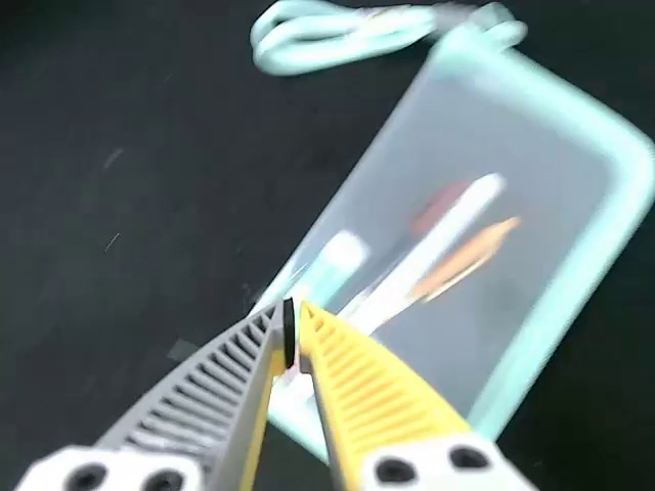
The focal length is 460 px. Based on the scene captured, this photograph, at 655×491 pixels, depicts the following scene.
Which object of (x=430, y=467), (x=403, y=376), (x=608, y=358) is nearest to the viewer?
(x=430, y=467)

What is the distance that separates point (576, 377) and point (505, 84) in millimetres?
156

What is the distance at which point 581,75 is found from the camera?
25.3 centimetres

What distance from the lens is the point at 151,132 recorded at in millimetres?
271

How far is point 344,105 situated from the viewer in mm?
263

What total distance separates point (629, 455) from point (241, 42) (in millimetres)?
298

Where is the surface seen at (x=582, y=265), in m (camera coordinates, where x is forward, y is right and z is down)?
(0.234, 0.133, 0.013)

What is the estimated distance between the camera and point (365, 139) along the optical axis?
0.257m

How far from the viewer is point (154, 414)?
85mm

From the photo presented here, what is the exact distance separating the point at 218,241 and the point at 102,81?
127mm

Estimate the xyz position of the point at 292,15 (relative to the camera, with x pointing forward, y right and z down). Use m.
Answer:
(0.277, -0.014, -0.133)

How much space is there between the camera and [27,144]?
280 millimetres

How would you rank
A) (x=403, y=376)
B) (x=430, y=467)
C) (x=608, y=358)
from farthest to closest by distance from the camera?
(x=608, y=358)
(x=403, y=376)
(x=430, y=467)

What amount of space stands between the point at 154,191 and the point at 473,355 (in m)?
0.192

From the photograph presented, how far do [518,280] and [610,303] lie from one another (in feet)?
0.148

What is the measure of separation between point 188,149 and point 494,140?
0.555 feet

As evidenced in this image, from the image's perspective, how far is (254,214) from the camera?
25.5 cm

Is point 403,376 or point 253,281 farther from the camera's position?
point 253,281

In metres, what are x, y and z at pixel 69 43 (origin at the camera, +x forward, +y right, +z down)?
(0.294, -0.156, -0.123)

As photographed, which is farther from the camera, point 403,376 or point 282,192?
point 282,192

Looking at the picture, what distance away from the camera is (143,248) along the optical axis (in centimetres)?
25.7

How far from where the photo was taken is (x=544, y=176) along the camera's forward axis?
0.802 feet

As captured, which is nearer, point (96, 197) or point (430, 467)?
point (430, 467)
